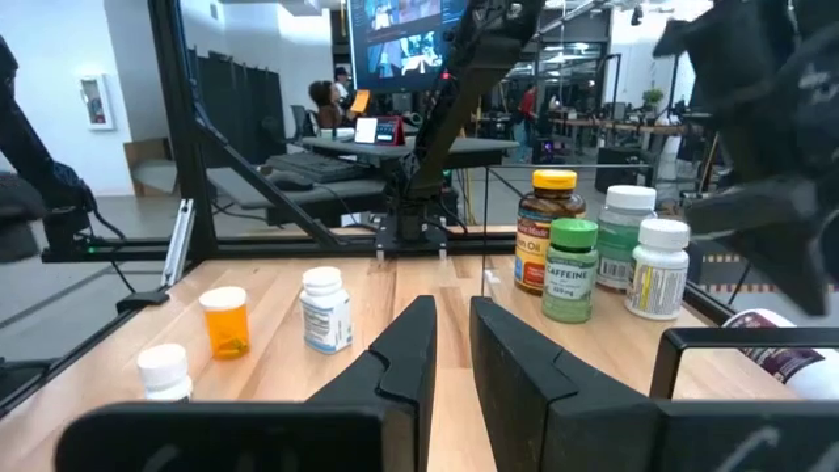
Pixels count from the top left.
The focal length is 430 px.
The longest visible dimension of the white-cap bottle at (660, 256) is 3.9 in.
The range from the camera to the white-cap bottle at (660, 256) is 16.1 in.
